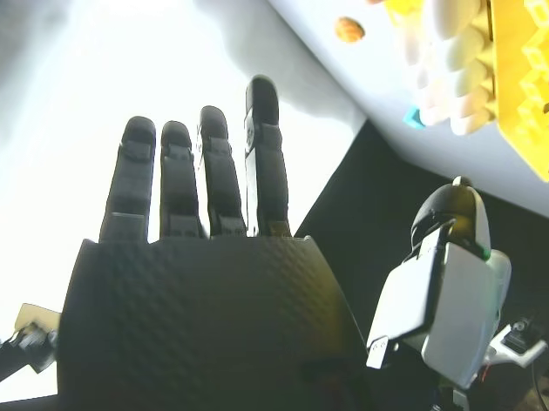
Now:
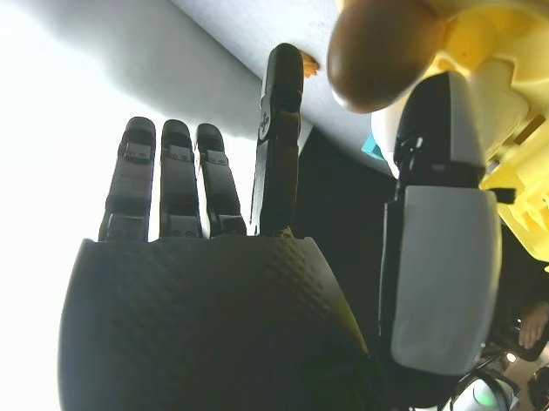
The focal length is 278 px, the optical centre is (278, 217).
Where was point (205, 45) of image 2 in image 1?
[284, 32]
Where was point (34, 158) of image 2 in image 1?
[165, 87]
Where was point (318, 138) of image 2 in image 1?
[370, 130]
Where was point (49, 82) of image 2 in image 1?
[185, 39]
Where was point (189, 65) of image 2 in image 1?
[271, 45]
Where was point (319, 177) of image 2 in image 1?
[367, 168]
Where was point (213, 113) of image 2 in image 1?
[283, 86]
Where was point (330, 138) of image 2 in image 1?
[380, 130]
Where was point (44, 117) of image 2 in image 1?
[177, 61]
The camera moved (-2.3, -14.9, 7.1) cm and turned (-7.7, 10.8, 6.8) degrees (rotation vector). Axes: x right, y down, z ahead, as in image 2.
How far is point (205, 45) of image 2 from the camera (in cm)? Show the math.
Same point in image 1: (284, 32)
Lens distortion: small
With the camera's turn undone = (284, 32) rotated by (7.7, -10.8, -6.8) degrees = (201, -29)
Disparity in y = -29 − 45 = -74 px
Pixels from centre = -29 − 217 = -246 px
Depth = (focal length × move down − pixels from centre × move ahead) ÷ disparity = (278 × (-14.9) − (-246) × 7.1) ÷ (-74) = (-4142.2 − (-1746.6)) ÷ (-74) = -2395.6 ÷ (-74) = 32.4 cm
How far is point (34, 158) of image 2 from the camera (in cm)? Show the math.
Same point in image 1: (165, 87)
Lens distortion: too large to triangulate
Depth by eye ≈ 24.2 cm
